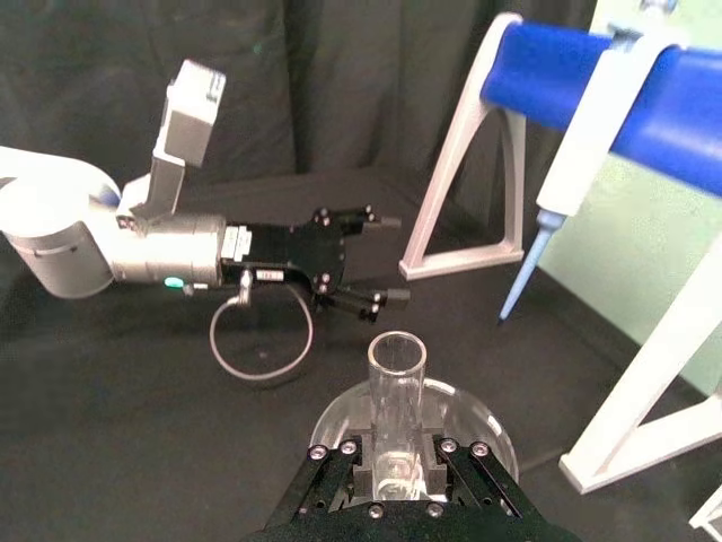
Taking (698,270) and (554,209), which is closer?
(698,270)

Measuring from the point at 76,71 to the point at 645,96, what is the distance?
670 mm

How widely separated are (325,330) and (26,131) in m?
0.53

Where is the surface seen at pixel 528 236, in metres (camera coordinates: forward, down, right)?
(0.886, -0.071, 0.337)

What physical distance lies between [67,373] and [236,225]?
20.4 cm

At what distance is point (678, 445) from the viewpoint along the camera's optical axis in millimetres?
336

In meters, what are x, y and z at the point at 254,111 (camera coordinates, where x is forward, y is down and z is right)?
(0.690, -0.250, -0.164)

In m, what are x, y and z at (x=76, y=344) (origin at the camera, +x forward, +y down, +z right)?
(0.416, 0.069, -0.268)

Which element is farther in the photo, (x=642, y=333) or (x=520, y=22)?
(x=642, y=333)

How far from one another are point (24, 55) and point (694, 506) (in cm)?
84.6

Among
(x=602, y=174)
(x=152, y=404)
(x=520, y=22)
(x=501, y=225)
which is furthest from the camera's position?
(x=501, y=225)

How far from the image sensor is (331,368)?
40.4 centimetres

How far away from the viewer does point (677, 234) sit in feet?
2.22

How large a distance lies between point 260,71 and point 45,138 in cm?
32.2

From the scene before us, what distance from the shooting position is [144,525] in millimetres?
286

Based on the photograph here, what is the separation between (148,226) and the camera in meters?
0.32

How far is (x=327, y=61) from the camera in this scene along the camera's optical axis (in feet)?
2.29

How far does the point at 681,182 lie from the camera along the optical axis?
26.3cm

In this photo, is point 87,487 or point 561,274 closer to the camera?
point 87,487

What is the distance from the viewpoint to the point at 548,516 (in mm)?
301

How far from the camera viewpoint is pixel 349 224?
1.273 ft

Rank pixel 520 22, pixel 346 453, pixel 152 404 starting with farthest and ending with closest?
pixel 520 22 > pixel 152 404 > pixel 346 453

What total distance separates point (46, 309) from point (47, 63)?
35.3cm
